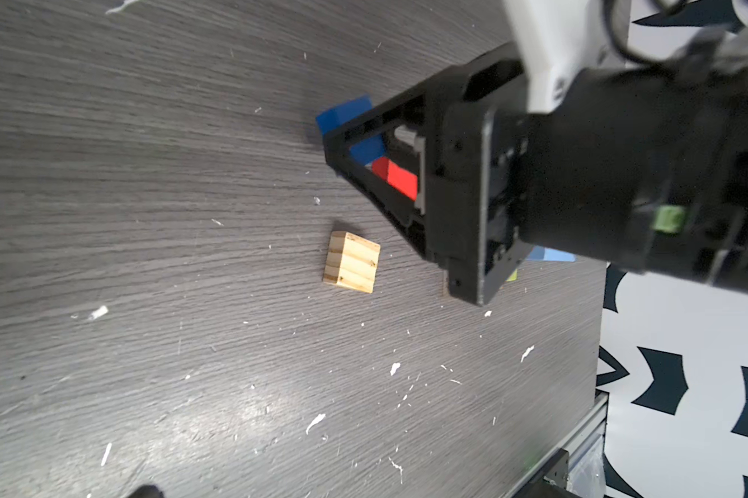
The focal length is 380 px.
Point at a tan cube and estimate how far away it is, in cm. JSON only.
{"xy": [351, 262], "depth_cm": 21.9}
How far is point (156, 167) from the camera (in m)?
0.16
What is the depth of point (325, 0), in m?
0.20
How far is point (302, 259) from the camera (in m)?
0.21
